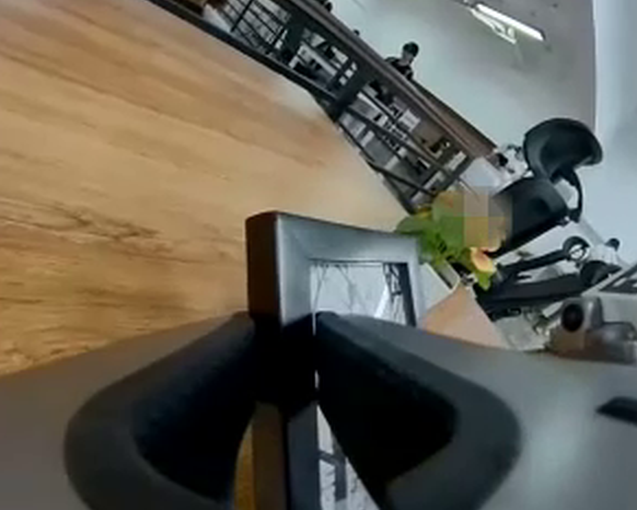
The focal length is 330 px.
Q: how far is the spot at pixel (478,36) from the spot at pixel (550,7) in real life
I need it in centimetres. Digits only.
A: 124.5
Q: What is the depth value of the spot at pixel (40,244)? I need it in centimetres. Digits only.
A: 14.2
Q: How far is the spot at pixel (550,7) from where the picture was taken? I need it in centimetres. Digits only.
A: 311.8
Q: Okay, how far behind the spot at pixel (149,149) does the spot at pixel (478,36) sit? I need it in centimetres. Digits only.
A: 393.0
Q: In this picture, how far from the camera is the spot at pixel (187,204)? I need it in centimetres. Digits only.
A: 24.7
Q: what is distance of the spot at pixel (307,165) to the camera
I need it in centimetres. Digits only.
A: 48.6
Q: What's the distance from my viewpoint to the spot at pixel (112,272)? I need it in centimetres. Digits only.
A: 16.8
